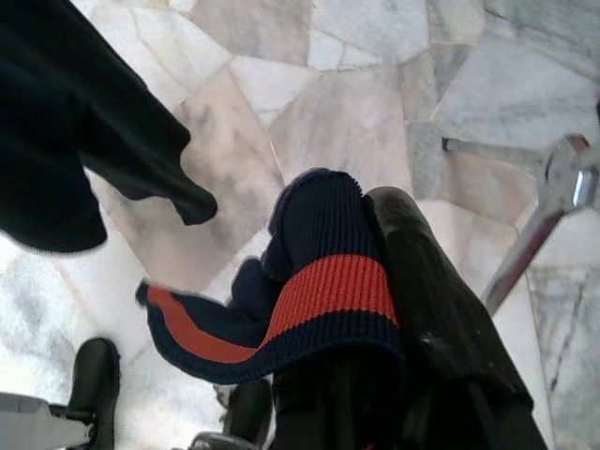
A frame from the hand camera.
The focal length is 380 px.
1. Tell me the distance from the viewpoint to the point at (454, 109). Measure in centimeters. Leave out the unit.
80.8
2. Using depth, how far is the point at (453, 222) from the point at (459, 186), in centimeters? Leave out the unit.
7.8
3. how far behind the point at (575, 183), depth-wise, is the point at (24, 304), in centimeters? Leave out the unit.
27.3
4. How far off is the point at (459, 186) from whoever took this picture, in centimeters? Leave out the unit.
75.6
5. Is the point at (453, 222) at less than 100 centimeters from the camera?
Yes
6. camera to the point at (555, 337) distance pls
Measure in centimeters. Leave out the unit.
69.3
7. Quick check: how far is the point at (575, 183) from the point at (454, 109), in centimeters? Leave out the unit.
46.8
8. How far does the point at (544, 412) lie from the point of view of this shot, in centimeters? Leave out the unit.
65.9
